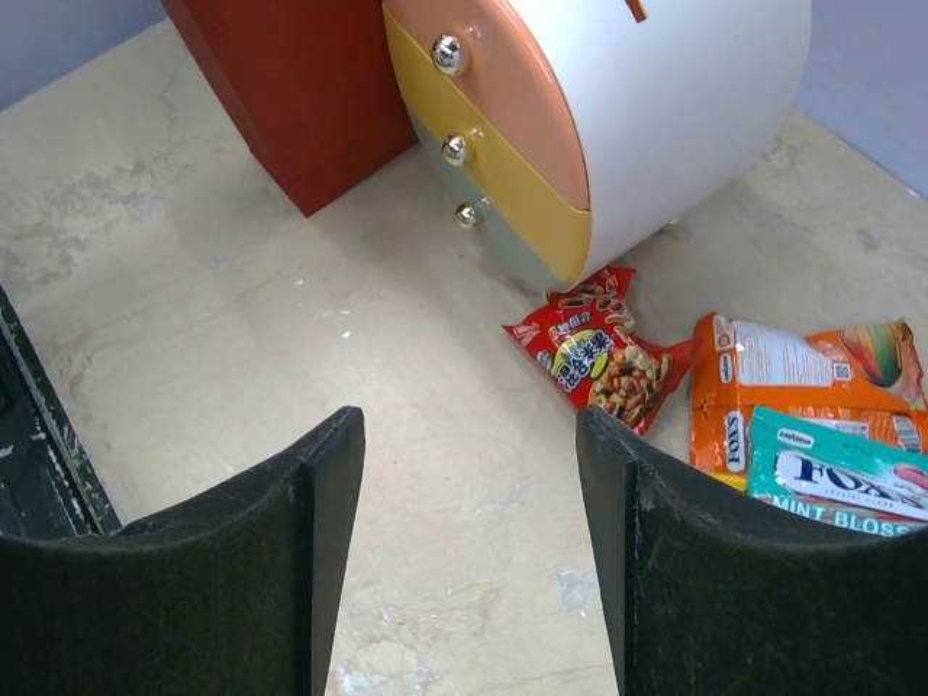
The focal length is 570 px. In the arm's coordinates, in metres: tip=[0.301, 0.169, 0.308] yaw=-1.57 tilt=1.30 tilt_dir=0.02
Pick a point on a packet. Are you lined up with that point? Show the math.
Packet: pixel (833, 477)
Going straight down, the gripper lands at: (505, 534)
Gap right in the image ≈ 0.218 m
Gap up in the image ≈ 0.028 m
Image right, in the arm's axes = (cos(yaw), sin(yaw)) = (cos(-1.57), sin(-1.57)) = (0.001, -1.000)
Image up, in the arm's axes = (-sin(yaw), cos(yaw)) = (1.000, 0.001)
Move = gap right · image right + gap up · image up = 0.218 · (0.001, -1.000) + 0.028 · (1.000, 0.001) = (0.028, -0.218) m
Target = tip + move = (0.301, 0.169) + (0.028, -0.218) = (0.329, -0.049) m
Length of the move = √(0.028² + (-0.218)²) = 0.220 m
Lined up (within 0.02 m)? 0.220 ≥ 0.02, so no
